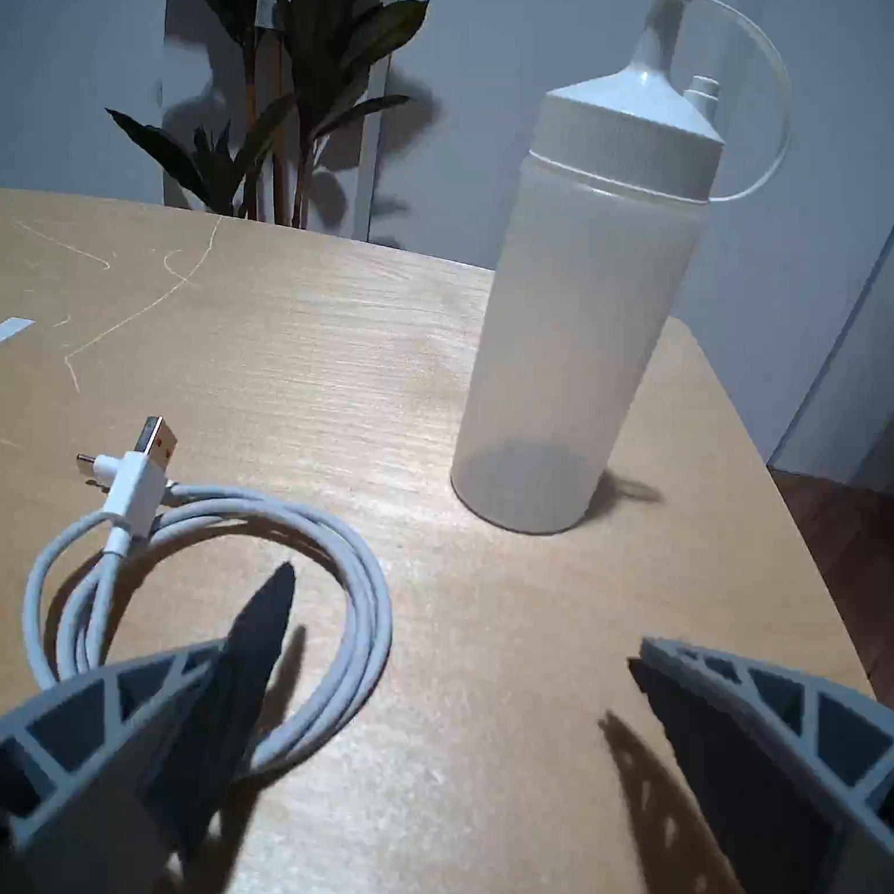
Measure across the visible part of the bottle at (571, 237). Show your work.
Physical size: about 4.7 cm
Edges: (510, 219), (684, 272)
Apparent size = sqrt((684 - 510)^2 + (272 - 219)^2) = 182 px
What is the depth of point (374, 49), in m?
1.072
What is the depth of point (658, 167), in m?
0.119
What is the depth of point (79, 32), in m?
1.204
